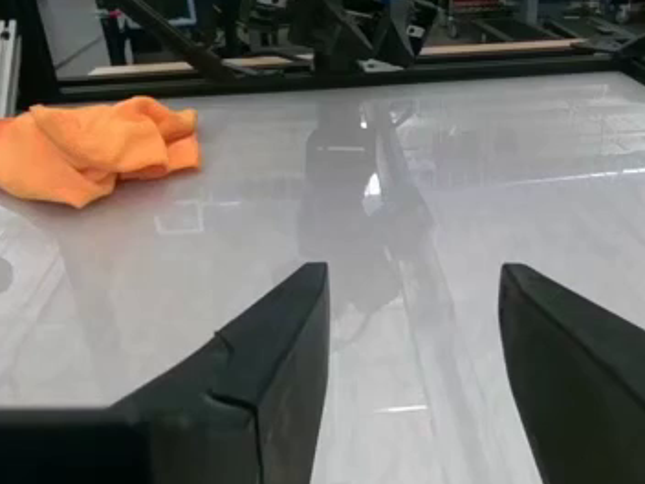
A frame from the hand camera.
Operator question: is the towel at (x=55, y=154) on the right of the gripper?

No.

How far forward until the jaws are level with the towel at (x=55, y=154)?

35.6 cm.

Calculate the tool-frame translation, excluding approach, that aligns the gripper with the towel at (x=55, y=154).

25.8 cm left, 9.1 cm down.

